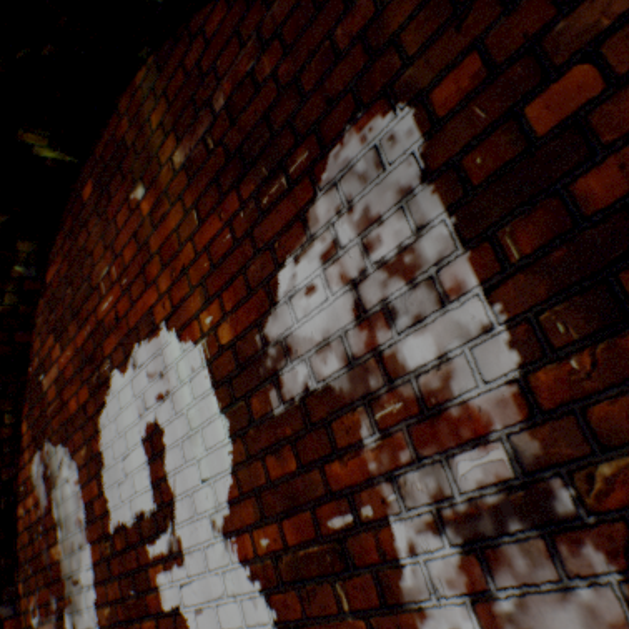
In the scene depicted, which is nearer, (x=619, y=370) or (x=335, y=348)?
(x=619, y=370)

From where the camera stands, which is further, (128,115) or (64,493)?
(64,493)

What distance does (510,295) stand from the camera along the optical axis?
40.4 inches

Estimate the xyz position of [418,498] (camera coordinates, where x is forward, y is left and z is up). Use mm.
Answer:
(1189, -233, -407)

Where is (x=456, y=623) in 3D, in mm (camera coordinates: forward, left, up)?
(1116, -297, -639)

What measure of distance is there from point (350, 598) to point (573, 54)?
1.30 m

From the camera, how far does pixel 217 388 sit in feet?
5.94

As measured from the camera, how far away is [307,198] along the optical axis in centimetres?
147

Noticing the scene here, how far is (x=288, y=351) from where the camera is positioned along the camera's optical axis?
5.02 ft

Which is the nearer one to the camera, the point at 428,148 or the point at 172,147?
the point at 428,148

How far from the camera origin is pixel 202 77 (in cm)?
190

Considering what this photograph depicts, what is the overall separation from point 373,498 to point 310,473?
0.23 metres

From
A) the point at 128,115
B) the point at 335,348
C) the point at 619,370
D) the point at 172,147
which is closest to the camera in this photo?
the point at 619,370

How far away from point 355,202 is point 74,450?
2247 mm

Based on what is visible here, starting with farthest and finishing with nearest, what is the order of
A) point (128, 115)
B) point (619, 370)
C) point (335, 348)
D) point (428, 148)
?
point (128, 115)
point (335, 348)
point (428, 148)
point (619, 370)

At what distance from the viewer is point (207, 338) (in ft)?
6.11

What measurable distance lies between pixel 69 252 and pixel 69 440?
3.31 ft

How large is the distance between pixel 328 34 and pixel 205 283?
2.94 ft

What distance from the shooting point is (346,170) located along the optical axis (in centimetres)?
136

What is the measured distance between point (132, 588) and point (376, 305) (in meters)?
1.79

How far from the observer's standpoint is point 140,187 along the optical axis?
2.27 metres

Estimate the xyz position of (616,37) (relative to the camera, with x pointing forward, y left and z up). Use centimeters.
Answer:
(88, -52, 47)

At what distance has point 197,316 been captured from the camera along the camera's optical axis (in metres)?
1.91
